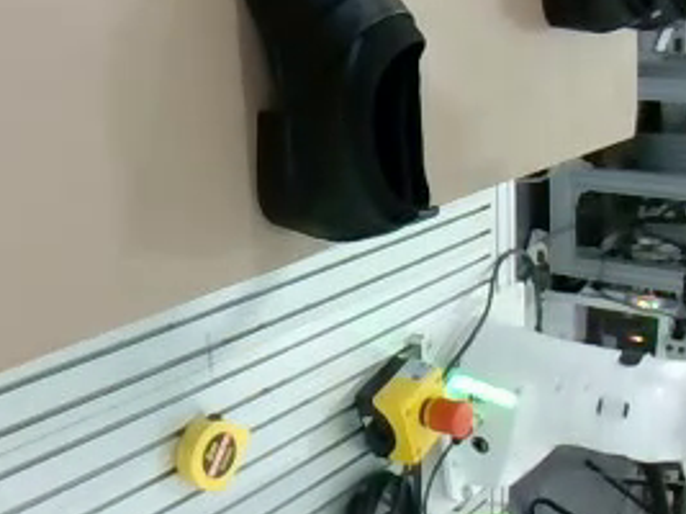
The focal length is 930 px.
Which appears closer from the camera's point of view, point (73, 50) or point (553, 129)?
point (73, 50)

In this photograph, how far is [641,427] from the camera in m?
0.919

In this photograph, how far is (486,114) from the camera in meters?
0.785

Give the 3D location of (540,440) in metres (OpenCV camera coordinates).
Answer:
(0.223, 0.199, 1.007)

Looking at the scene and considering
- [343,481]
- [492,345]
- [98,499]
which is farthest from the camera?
[492,345]

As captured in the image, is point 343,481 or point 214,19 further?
point 343,481

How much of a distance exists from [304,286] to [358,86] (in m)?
0.354

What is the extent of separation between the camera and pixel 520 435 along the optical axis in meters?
1.008

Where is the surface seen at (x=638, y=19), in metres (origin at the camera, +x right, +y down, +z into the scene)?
(0.282, -0.222, 0.834)

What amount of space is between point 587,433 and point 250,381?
38.4 centimetres

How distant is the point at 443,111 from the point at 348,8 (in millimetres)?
242

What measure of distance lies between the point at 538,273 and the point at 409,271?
2049mm

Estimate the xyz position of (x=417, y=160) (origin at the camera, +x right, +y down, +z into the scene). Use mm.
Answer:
(45, -57, 556)

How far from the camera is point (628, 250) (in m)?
2.862

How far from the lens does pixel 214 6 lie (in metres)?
0.514

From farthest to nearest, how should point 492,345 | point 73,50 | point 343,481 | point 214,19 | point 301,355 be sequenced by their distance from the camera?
1. point 492,345
2. point 343,481
3. point 301,355
4. point 214,19
5. point 73,50

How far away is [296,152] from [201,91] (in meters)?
0.065

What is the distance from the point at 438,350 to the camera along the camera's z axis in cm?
103.7

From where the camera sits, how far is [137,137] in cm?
48.1

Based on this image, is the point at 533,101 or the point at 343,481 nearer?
the point at 533,101

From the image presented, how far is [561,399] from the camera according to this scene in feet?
3.193

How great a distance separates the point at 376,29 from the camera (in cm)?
49.9

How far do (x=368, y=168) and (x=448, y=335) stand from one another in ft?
1.839
